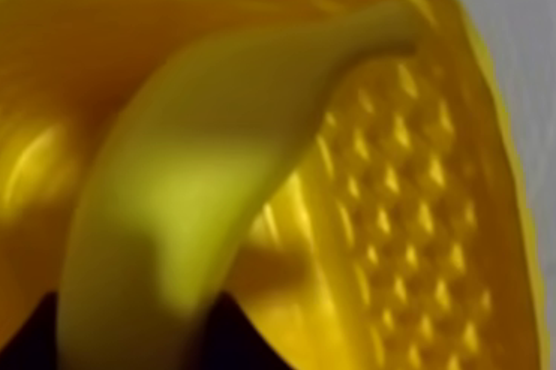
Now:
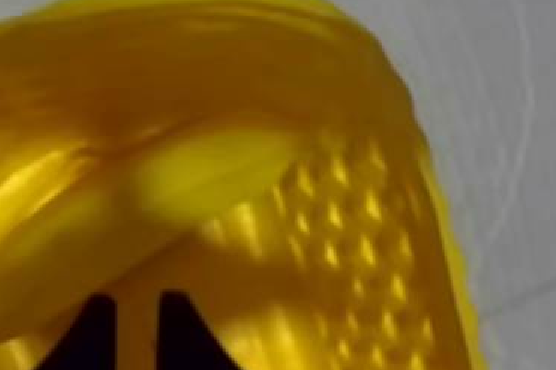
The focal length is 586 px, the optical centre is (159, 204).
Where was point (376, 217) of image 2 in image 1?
[440, 183]
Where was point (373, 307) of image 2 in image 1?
[427, 276]
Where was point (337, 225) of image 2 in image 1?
[394, 190]
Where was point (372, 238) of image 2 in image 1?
[432, 204]
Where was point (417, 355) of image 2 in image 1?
[472, 326]
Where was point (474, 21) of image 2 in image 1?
out of view
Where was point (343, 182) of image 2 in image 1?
[405, 144]
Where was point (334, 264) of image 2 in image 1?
[386, 230]
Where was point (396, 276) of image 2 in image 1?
[456, 245]
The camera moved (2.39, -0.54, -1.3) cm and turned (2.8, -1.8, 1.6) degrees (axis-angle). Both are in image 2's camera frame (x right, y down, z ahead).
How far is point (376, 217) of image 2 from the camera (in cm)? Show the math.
Same point in image 1: (440, 183)
Lens distortion: too large to triangulate
Depth by eye ~ 18.2 cm
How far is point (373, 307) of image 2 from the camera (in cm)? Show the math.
Same point in image 1: (427, 276)
Lens distortion: too large to triangulate
Depth by eye ~ 19.8 cm
